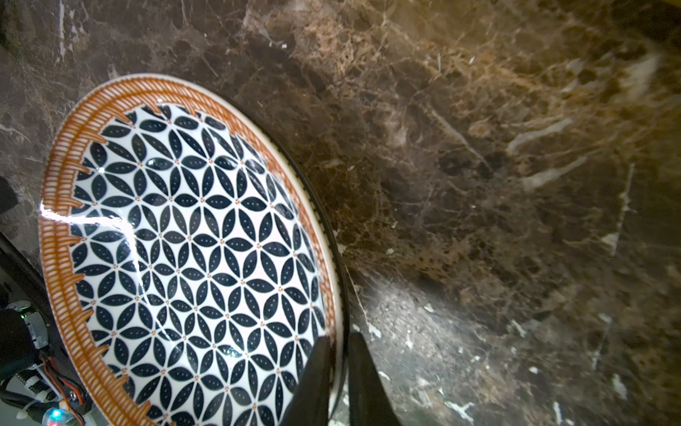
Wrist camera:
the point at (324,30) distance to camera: 12.5 centimetres
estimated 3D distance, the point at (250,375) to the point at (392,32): 19.6 centimetres
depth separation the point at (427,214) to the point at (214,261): 3.1 centimetres
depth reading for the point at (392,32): 11.4 centimetres
